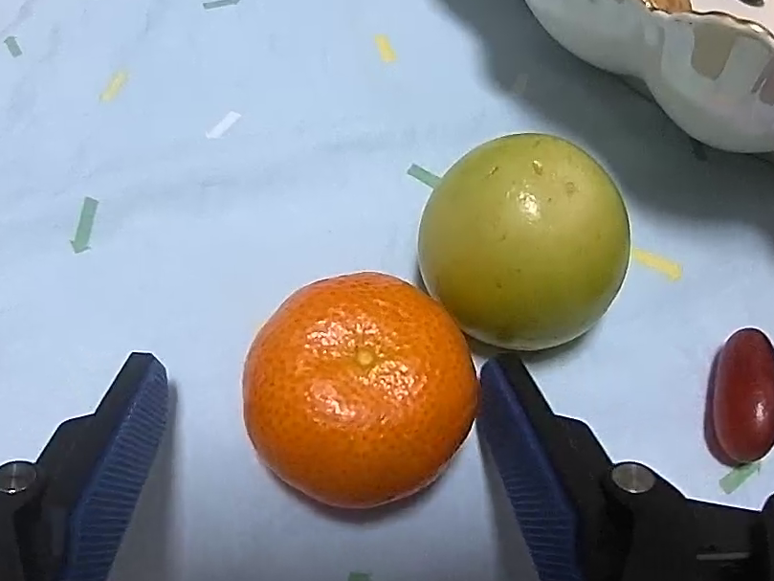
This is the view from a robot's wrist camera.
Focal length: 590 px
How do the orange and the tabletop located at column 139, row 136 compare, which is closer to the camera? The orange
need width of the orange
[mm] Approximately 43 mm
